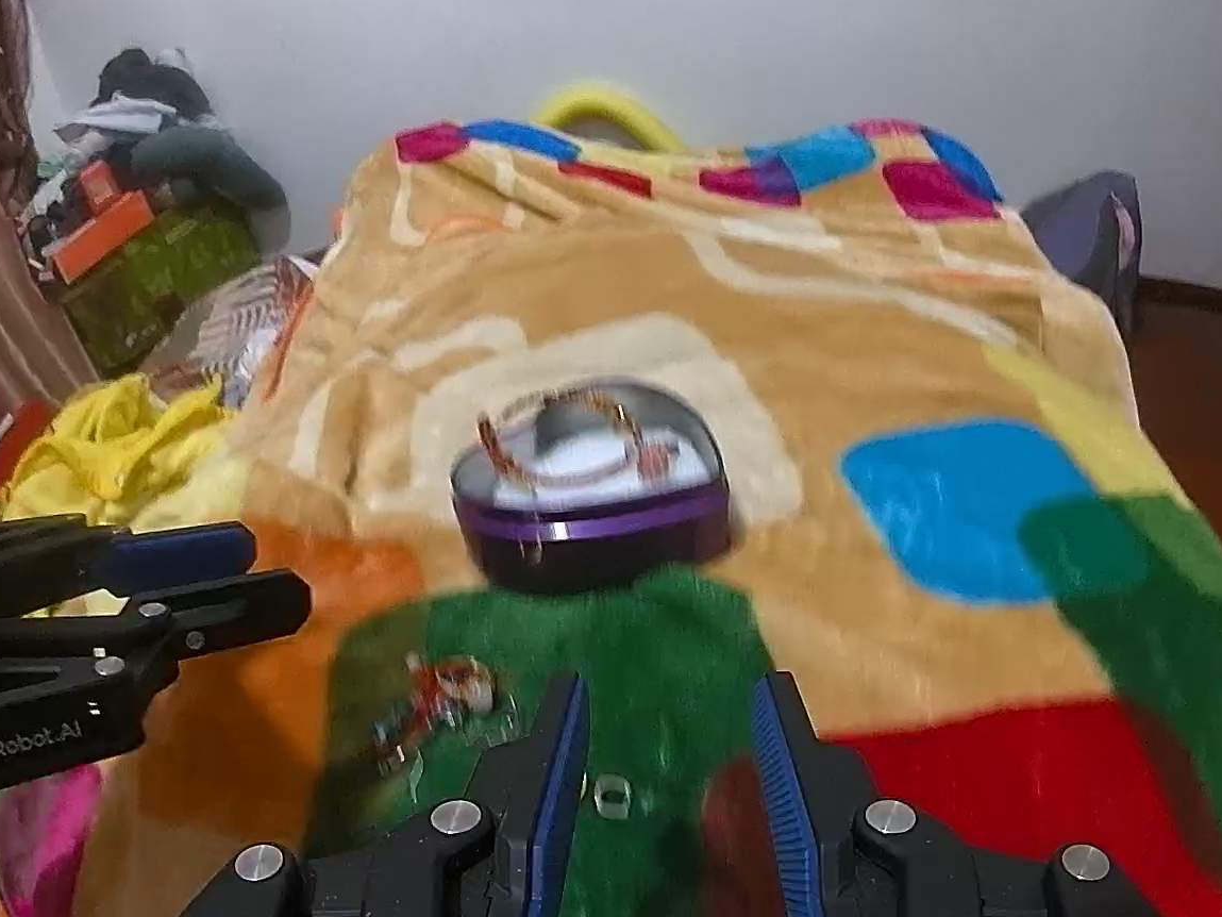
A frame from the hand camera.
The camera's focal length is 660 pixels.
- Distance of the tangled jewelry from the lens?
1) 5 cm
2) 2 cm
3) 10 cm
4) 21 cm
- 4) 21 cm
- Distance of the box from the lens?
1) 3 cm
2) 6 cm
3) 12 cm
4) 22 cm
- 4) 22 cm
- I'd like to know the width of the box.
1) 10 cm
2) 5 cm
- 1) 10 cm
